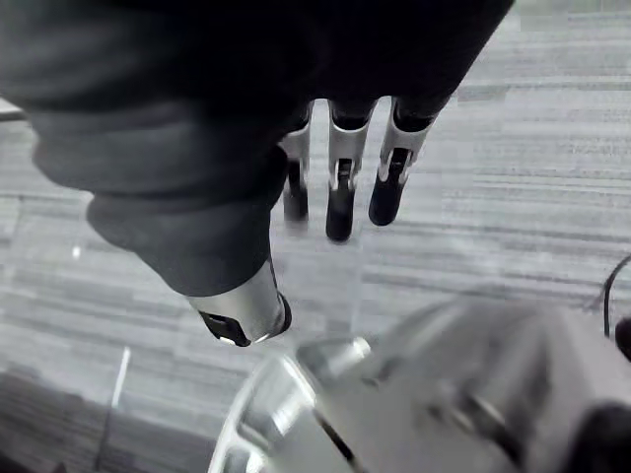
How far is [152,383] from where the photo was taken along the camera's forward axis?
602mm

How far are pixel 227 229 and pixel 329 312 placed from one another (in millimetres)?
498

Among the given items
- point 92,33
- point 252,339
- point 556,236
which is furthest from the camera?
point 556,236

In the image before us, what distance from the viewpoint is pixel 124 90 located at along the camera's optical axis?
4.0cm

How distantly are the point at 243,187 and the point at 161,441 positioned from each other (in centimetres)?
68.6

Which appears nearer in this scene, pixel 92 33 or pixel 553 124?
pixel 92 33

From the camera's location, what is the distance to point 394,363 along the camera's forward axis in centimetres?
19.2

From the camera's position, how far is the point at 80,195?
796 mm

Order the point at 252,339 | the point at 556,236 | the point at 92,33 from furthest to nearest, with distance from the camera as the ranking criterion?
the point at 556,236 > the point at 252,339 > the point at 92,33

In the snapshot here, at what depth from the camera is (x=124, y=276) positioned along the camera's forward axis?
697mm

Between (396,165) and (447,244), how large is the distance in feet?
1.427

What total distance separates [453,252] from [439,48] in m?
0.510

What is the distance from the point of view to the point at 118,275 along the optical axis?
70.3 cm

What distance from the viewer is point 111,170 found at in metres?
0.050

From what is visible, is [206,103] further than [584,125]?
No

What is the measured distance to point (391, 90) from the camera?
7.8cm

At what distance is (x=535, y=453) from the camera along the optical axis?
0.395ft

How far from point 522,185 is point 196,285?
23.92 inches

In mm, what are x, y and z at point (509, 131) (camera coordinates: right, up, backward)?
(372, 215, -548)

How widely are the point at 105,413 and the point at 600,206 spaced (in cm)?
99.7

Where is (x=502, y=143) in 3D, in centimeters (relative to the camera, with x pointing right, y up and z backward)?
(35.7, 19.2, -54.6)

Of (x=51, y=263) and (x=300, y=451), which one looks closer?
(x=300, y=451)

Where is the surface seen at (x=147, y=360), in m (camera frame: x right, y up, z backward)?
(-0.336, -0.235, -0.620)
